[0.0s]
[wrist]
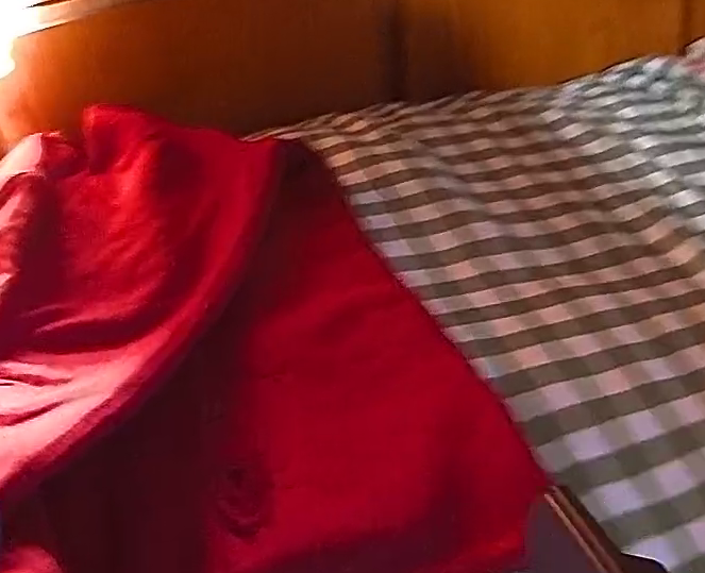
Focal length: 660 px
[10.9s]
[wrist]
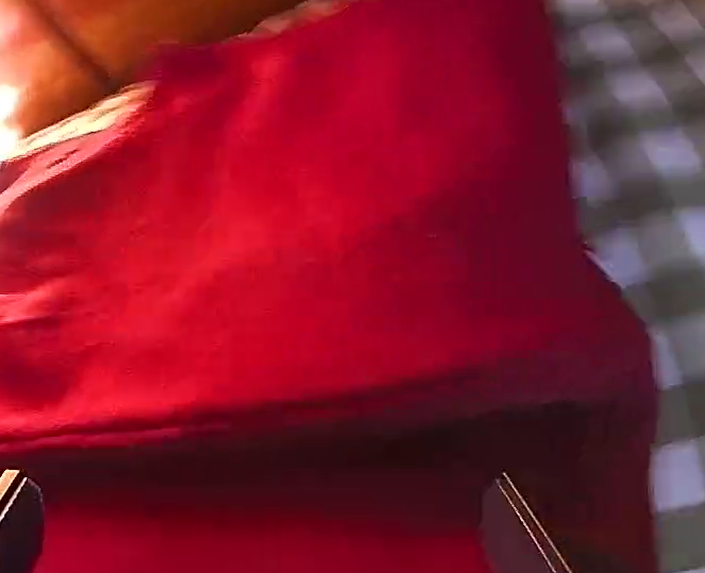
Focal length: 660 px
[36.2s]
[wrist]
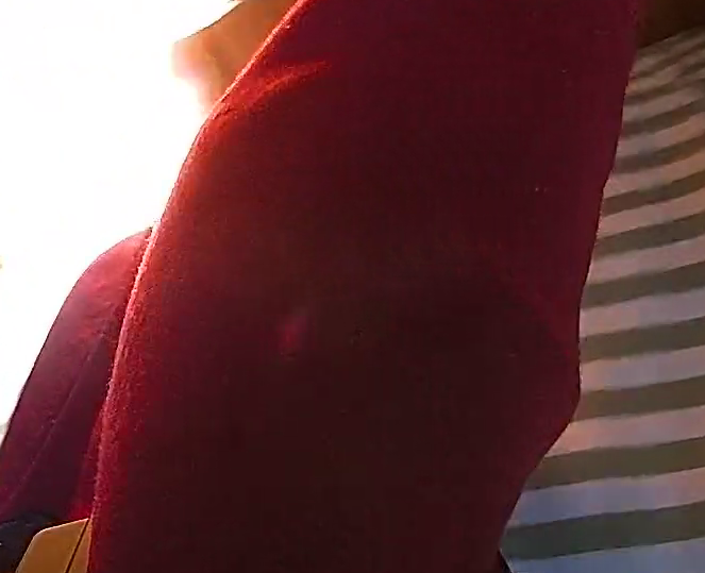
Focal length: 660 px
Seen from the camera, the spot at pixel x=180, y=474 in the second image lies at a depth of 173 mm.
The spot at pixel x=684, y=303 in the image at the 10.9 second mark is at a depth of 151 mm.
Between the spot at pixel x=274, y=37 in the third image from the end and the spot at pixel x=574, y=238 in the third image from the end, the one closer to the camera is the spot at pixel x=574, y=238 in the third image from the end.
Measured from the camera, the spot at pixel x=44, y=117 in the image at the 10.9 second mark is 454 mm away.
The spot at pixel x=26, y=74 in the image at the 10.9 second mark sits 424 mm from the camera.
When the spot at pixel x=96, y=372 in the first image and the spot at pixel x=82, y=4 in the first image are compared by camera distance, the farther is the spot at pixel x=82, y=4 in the first image.
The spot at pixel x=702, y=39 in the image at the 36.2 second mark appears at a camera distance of 393 mm.
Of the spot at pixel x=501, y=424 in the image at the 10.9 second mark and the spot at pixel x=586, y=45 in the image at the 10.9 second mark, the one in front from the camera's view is the spot at pixel x=501, y=424 in the image at the 10.9 second mark.
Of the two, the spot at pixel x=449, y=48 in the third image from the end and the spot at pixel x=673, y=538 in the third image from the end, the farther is the spot at pixel x=449, y=48 in the third image from the end.
